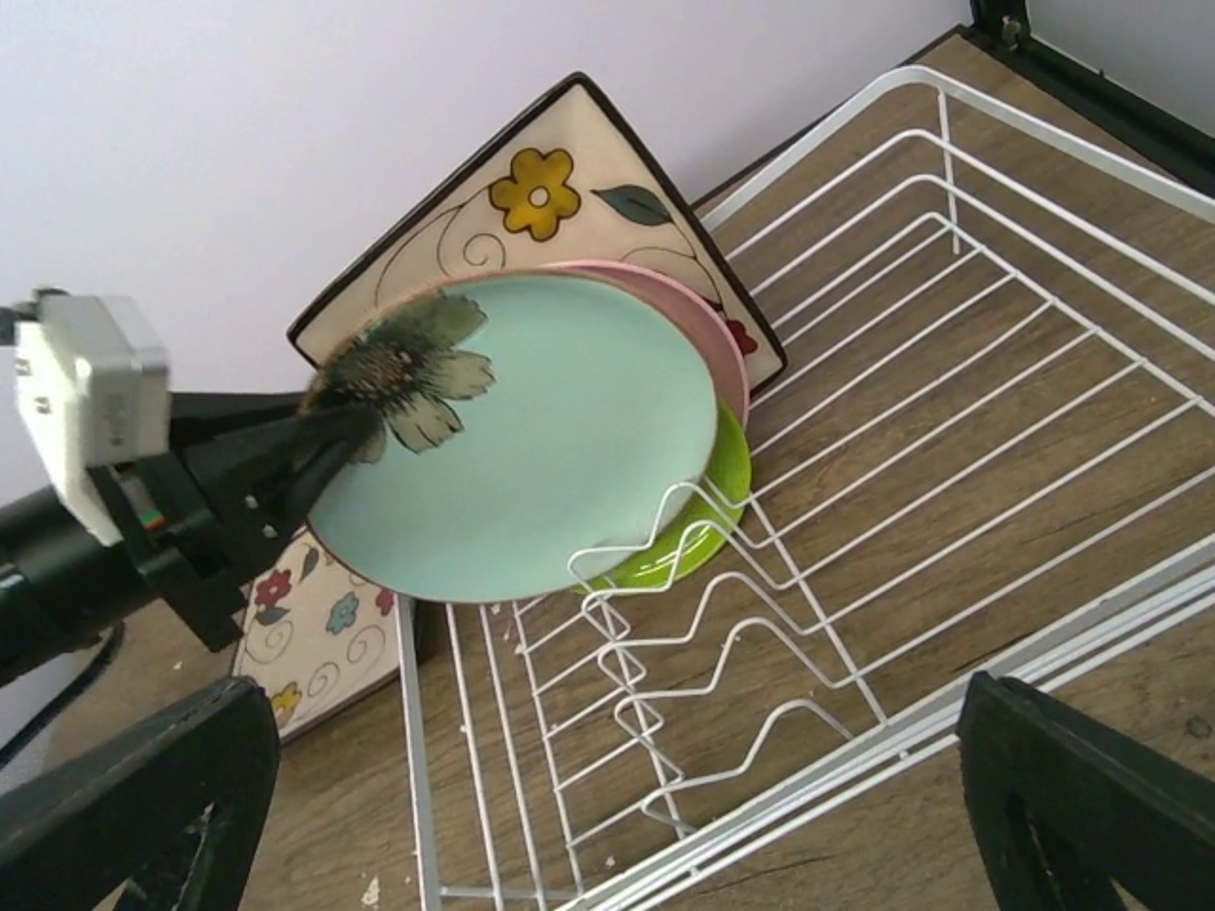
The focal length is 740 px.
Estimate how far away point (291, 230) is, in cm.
64.8
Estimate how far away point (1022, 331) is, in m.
0.410
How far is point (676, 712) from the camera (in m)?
0.409
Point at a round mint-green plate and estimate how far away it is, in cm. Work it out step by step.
Location: (532, 456)
Endpoints: (369, 444), (714, 427)
Size in pixels = sqrt((714 - 369)**2 + (444 - 427)**2) = 345 px
Physical size ~ 16.7 cm
Distance = focal length * physical size / size in pixels = 740 * 16.7 / 345 = 35.8 cm
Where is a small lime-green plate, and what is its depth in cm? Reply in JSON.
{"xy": [729, 462], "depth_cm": 41.2}
